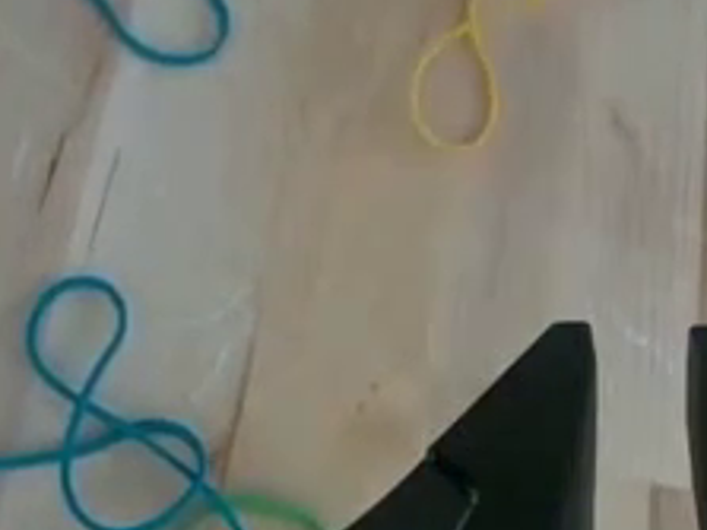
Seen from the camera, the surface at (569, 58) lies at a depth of 31.0 cm.
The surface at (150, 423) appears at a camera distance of 24.9 cm.
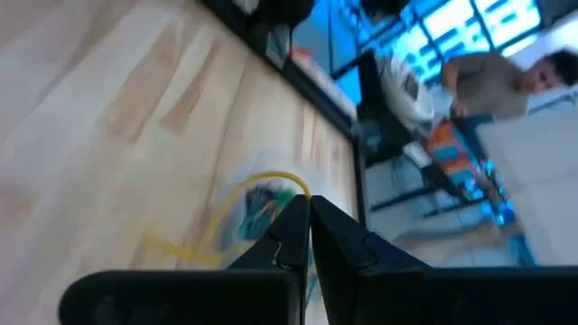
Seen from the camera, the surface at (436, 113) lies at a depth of 146.4 cm.
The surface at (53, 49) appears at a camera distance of 29.1 cm.
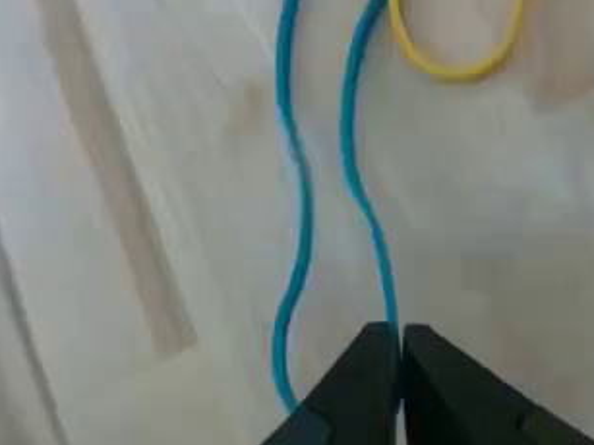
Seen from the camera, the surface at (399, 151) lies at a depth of 13.2 cm.
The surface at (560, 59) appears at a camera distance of 12.2 cm.
